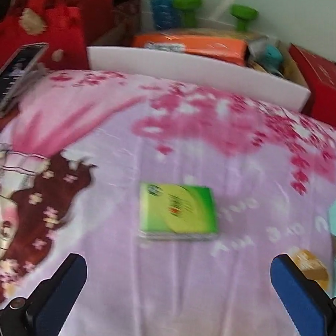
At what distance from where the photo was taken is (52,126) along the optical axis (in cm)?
26.9

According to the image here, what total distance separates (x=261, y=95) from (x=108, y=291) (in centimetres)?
37.1

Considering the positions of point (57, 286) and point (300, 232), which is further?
point (300, 232)

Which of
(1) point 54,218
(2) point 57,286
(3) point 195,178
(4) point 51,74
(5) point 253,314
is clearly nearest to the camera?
(2) point 57,286

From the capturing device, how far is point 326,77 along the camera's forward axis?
15.00 inches

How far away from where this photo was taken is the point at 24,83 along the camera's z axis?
33.2 cm

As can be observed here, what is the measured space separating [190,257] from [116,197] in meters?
0.090

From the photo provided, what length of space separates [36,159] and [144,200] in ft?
0.486

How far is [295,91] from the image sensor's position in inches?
13.20

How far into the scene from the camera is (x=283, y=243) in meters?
0.195

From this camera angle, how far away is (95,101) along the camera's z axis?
0.302m

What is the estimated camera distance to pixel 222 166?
0.248 meters

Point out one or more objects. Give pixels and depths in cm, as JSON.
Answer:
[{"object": "printed blanket", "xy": [105, 146], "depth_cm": 25.1}, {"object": "green tissue pack", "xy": [179, 213], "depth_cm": 18.5}]

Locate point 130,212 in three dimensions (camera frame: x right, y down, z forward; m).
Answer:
(-0.035, 0.041, 0.203)

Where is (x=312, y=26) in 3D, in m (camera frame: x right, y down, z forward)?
(0.406, -0.429, 0.451)

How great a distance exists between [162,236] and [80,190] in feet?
0.316

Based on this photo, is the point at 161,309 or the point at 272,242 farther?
the point at 272,242

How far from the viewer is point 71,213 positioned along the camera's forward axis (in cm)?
19.8
